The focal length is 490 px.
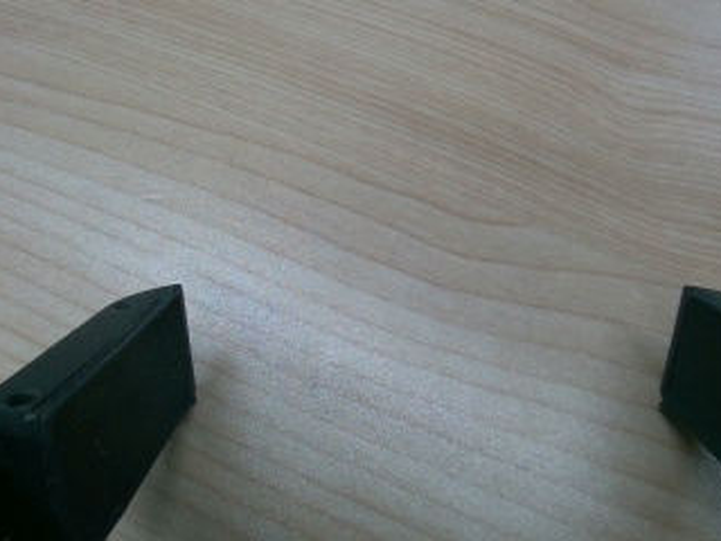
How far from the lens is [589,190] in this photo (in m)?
0.114

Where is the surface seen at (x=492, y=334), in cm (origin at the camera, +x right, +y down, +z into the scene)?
(2.7, 1.3, 10.1)

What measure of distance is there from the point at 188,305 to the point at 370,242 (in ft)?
0.138

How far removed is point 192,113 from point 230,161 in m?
0.020

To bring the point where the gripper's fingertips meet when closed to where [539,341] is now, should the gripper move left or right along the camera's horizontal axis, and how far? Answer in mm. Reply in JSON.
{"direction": "right", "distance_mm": 23}

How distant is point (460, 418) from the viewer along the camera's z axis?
0.307 feet

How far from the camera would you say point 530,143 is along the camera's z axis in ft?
0.399

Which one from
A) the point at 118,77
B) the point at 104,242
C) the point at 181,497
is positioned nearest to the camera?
the point at 181,497

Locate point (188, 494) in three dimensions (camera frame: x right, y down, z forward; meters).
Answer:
(-0.031, 0.041, 0.091)

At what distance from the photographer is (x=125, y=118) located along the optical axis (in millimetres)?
132

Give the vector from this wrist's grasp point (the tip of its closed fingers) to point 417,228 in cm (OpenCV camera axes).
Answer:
(-0.1, -1.6, 0.0)

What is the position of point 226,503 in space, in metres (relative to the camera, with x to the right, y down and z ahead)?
(-0.024, 0.042, 0.090)

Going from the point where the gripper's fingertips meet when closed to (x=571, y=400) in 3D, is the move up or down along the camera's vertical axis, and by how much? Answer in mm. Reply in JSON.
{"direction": "down", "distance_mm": 19}

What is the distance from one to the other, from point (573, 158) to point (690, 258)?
35 millimetres

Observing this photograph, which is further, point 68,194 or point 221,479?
point 68,194

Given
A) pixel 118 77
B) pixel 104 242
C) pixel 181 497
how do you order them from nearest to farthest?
pixel 181 497
pixel 104 242
pixel 118 77

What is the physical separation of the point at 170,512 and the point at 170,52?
0.120 m

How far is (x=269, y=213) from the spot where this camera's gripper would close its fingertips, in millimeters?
41

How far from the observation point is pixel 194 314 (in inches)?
4.18

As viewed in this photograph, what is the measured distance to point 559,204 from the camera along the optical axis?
0.371ft

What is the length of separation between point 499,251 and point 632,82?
0.218ft

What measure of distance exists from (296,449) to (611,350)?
0.216 ft

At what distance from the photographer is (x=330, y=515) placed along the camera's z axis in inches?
3.46

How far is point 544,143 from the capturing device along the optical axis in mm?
121

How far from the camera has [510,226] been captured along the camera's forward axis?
0.111m

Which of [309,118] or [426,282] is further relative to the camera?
[309,118]
